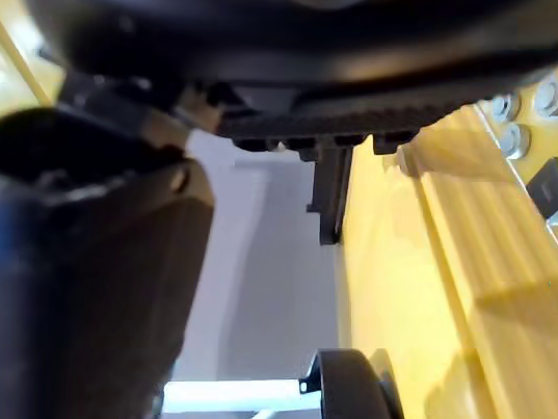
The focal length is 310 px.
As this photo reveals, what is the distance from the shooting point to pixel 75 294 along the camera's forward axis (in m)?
0.05

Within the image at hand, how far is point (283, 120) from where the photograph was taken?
0.229 feet

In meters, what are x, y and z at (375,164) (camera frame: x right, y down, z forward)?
(0.075, -0.034, 0.239)

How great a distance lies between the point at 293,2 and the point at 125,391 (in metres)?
0.08

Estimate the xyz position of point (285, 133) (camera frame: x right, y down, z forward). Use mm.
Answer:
(2, -19, 77)

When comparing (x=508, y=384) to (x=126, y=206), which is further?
(x=508, y=384)

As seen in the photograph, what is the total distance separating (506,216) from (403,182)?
0.159 feet

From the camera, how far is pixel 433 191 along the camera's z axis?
129mm

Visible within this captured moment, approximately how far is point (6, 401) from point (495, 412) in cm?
10.9

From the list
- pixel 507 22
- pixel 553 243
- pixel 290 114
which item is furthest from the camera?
pixel 553 243

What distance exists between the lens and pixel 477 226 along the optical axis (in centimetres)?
11.3

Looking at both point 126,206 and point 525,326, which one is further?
point 525,326

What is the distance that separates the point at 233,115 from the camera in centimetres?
6.8

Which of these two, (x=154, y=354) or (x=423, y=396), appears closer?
(x=154, y=354)

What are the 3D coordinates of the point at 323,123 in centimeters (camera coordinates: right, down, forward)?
(1.0, -1.9, 7.0)

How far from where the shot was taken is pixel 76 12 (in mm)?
50

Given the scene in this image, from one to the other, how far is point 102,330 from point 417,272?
122 millimetres

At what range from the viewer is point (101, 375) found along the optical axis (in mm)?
60

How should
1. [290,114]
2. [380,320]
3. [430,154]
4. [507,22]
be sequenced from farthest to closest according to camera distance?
[380,320] → [430,154] → [290,114] → [507,22]

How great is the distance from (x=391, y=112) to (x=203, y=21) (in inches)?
1.56

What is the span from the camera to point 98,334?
0.183 ft

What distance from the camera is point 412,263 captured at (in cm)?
14.5

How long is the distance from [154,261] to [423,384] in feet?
0.39
